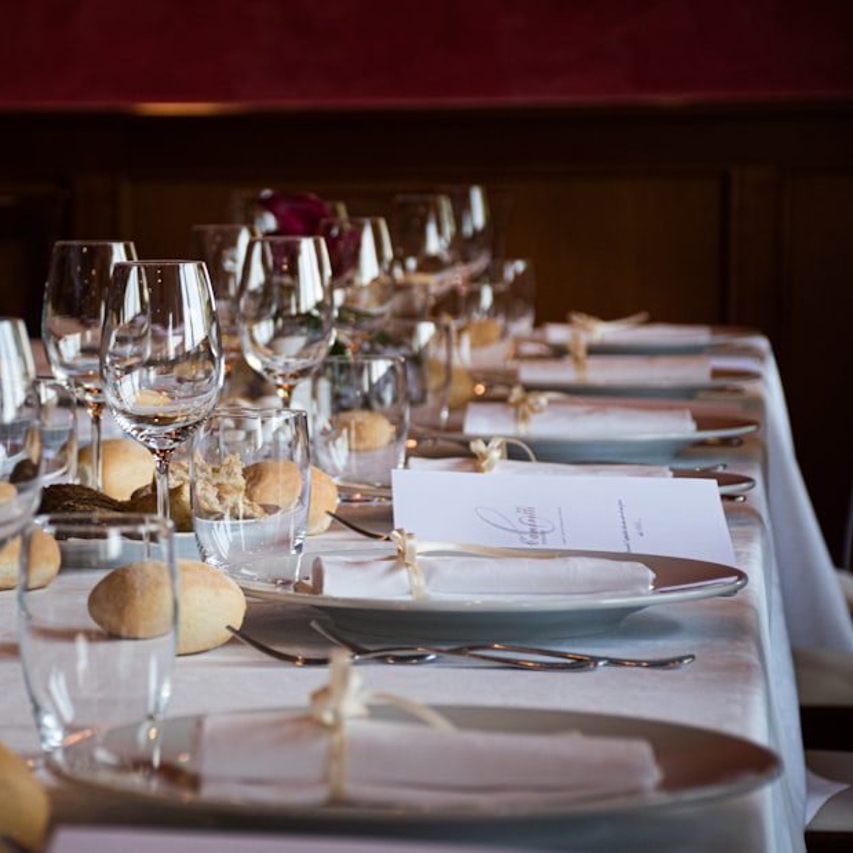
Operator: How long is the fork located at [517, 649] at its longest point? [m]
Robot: 0.20 m.
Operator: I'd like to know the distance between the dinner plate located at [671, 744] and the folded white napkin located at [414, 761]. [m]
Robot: 0.12 m.
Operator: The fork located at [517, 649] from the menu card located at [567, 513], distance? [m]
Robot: 0.31 m.
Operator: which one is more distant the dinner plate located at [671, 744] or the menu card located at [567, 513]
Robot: The menu card.
